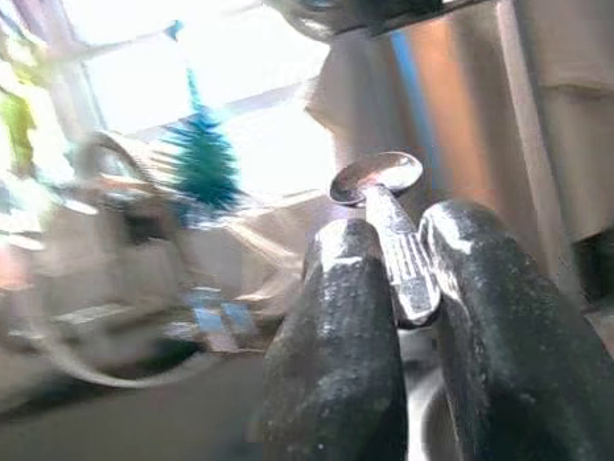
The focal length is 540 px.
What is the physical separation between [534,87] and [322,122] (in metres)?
0.199

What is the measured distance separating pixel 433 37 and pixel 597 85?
0.161 m

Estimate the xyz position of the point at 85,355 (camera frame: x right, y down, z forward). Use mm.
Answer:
(-229, 130, 558)

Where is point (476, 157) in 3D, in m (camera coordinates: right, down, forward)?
(0.108, -0.046, 0.331)

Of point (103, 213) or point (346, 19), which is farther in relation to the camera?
point (103, 213)

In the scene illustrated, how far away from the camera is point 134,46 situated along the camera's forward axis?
675 mm

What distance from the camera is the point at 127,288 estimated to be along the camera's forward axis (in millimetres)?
606

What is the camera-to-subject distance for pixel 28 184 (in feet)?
1.856

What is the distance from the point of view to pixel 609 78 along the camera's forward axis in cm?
39.9

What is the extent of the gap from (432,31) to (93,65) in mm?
505

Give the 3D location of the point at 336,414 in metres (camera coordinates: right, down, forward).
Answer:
(0.003, 0.019, 0.054)

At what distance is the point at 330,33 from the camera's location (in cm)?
45.9

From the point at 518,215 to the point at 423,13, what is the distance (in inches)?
6.03

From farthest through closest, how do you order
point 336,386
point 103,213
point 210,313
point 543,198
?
point 103,213 > point 210,313 > point 543,198 > point 336,386

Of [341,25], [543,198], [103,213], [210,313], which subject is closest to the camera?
[543,198]

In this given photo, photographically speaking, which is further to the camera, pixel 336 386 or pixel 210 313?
pixel 210 313

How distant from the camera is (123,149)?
51.6 centimetres

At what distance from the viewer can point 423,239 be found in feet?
0.306

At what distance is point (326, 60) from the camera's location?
1.504 ft

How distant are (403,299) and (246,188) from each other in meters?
0.340

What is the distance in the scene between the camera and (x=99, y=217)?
59.0 cm

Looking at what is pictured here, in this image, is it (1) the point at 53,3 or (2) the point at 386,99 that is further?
(1) the point at 53,3

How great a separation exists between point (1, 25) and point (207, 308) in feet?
1.356
